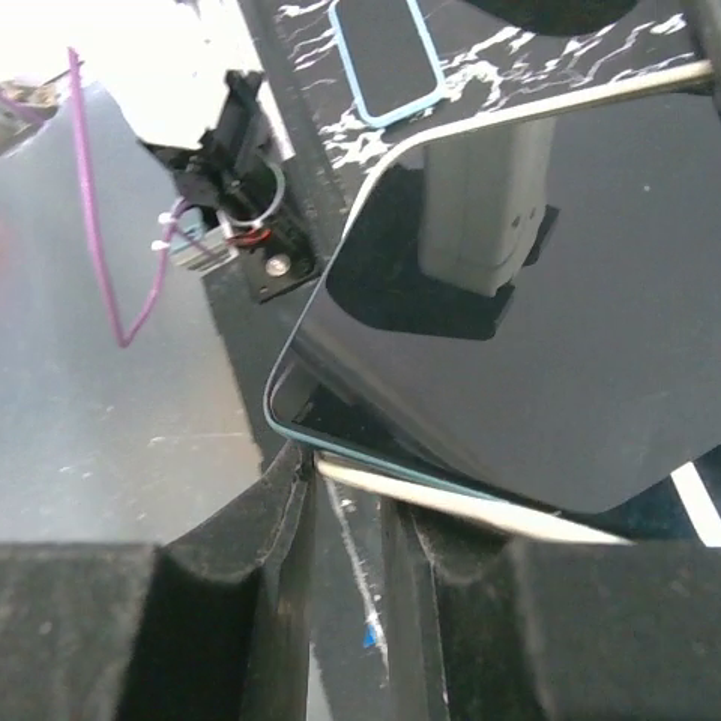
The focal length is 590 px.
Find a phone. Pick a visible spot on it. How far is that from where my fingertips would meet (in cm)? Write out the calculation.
Where the fingertips would meet: pixel (352, 445), depth ≈ 14.9 cm
Phone: pixel (382, 36), depth ≈ 53.3 cm
Ahead = object depth - fingertip depth = 53.3 - 14.9 = 38.4 cm
Right of the fingertips ≈ 2.3 cm
Down from the fingertips ≈ -32.0 cm
Distance = √(ahead² + right² + down²) = √(38.4² + 2.3² + (-32.0)²) = 50.0 cm
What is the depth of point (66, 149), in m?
0.663
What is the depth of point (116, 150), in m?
0.632
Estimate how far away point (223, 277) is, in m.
0.544
